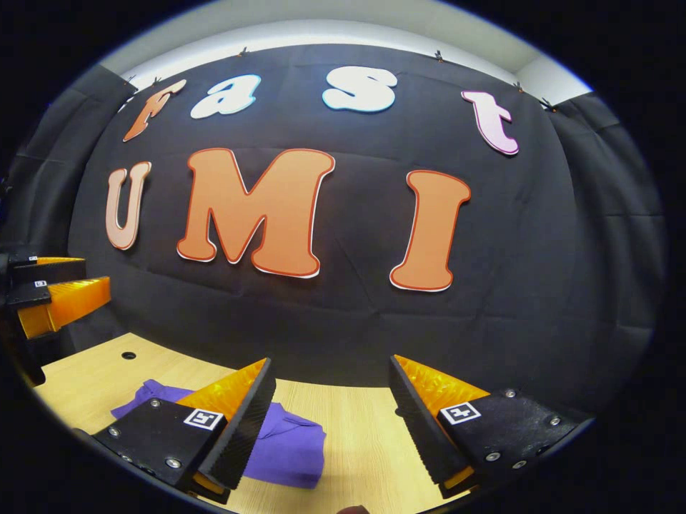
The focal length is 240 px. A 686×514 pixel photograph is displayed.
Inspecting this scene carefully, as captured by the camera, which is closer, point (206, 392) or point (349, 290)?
point (206, 392)

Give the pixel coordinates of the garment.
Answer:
(286, 446)

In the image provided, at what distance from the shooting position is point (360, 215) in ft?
1.541

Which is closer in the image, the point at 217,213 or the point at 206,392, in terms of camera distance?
the point at 206,392

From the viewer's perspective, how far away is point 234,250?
0.467 meters

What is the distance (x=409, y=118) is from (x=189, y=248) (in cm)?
64.7

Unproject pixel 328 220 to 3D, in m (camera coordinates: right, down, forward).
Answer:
(-0.030, -0.087, 0.467)

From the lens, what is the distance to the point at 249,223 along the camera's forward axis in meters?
0.456

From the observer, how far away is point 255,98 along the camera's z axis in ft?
1.448

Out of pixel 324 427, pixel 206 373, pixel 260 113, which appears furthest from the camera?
pixel 206 373

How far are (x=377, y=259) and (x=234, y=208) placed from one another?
0.339m

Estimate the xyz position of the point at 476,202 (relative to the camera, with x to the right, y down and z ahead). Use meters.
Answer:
(0.329, -0.152, 0.475)

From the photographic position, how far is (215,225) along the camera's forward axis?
0.456 m

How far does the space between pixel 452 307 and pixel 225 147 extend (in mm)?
721

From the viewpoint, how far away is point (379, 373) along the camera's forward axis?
1.858 ft

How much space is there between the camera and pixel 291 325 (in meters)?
0.518

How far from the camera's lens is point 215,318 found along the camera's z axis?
51.1 centimetres

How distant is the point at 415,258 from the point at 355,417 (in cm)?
46.3
